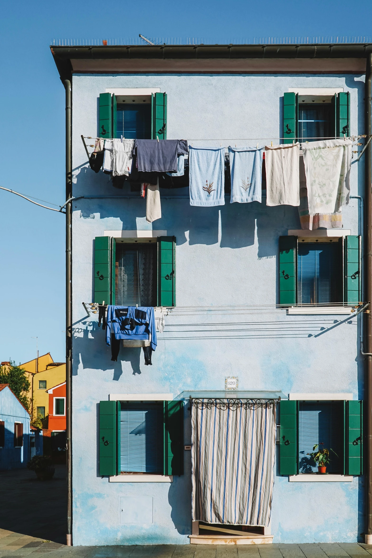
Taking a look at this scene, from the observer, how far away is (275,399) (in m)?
11.9

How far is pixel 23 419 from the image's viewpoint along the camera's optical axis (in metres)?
40.4

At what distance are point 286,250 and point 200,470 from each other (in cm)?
494

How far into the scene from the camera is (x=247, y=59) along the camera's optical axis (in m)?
12.7

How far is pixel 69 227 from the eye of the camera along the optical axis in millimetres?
12750

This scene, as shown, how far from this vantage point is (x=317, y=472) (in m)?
12.1

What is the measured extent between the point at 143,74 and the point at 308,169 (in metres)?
4.30

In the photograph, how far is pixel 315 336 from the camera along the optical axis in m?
12.3

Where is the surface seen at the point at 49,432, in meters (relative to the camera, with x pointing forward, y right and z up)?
(45.28, -10.72, -11.99)

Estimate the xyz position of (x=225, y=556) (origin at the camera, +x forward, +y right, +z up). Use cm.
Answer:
(1098, 75, -527)

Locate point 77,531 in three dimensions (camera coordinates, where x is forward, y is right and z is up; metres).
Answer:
(12.08, -2.27, -5.26)

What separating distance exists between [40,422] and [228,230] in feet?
142

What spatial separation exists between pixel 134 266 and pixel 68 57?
4.85 metres

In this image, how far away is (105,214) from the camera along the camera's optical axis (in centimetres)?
1275

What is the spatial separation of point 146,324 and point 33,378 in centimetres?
4580

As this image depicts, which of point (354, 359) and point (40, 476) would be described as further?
point (40, 476)

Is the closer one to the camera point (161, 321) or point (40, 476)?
point (161, 321)

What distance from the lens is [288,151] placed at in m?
12.1

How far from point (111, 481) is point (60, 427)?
35.5m

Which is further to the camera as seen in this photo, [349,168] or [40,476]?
[40,476]

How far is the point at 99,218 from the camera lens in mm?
12750
